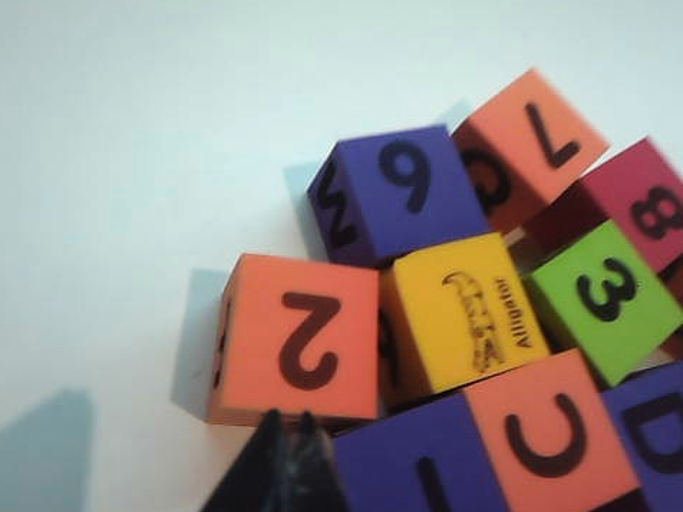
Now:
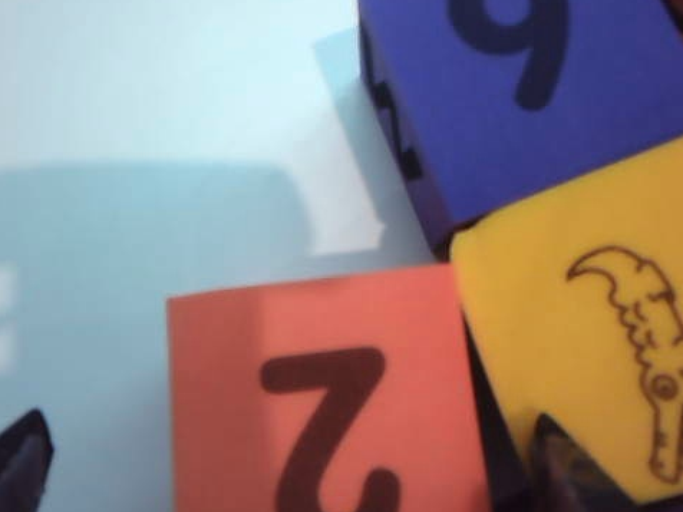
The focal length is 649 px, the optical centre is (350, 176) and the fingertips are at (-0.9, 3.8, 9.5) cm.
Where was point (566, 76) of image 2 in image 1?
[428, 201]
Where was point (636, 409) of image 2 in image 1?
[468, 340]
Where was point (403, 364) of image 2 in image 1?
[349, 310]
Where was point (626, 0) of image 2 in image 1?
[453, 172]
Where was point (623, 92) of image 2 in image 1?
[452, 211]
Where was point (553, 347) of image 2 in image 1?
[431, 311]
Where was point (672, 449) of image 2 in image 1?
[481, 358]
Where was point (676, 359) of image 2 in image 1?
[483, 321]
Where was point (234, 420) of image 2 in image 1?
[266, 316]
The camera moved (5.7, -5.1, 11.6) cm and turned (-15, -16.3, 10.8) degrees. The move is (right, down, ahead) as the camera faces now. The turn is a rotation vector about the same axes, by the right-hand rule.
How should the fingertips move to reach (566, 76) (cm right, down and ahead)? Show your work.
Same point in image 1: (428, 201)
Lens distortion: small
With the camera's turn undone = (428, 201) rotated by (15, 16.3, -10.8) degrees = (619, -13)
Shift in y = -13 - 76 = -89 px
Pixels from centre = -13 - 176 = -189 px
Depth = (focal length · move down - pixels from centre · move ahead) / shift = (649 · (-5.1) - (-189) · 11.6) / (-89) = (-3309.9 - (-2192.4)) / (-89) = -1117.5 / (-89) = 12.6 cm
Right of the camera = (x - centre x) · depth / focal length = (566 - 350) · 12.6 / 649 = 4.2 cm
Down from the camera = (y - centre y) · depth / focal length = (76 - 176) · 12.6 / 649 = -1.9 cm
From the fingertips = (right, down, depth) - fingertips = (4.2, -1.9, 12.6) - (-0.9, 3.8, 9.5) = (5.1, -5.7, 3.1) cm
Between the fingers? no
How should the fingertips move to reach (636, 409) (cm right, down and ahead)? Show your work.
Same point in image 1: (468, 340)
Lens distortion: small
With the camera's turn undone = (468, 340) rotated by (15, 16.3, -10.8) degrees = (684, 129)
Shift in y = 129 - 409 = -280 px
Pixels from centre = 129 - 176 = -47 px
Depth = (focal length · move down - pixels from centre · move ahead) / shift = (649 · (-5.1) - (-47) · 11.6) / (-280) = (-3309.9 - (-545.2)) / (-280) = -2764.7 / (-280) = 9.9 cm
Right of the camera = (x - centre x) · depth / focal length = (636 - 350) · 9.9 / 649 = 4.4 cm
Down from the camera = (y - centre y) · depth / focal length = (409 - 176) · 9.9 / 649 = 3.6 cm
From the fingertips = (right, down, depth) - fingertips = (4.4, 3.6, 9.9) - (-0.9, 3.8, 9.5) = (5.3, -0.2, 0.4) cm
Between the fingers? no
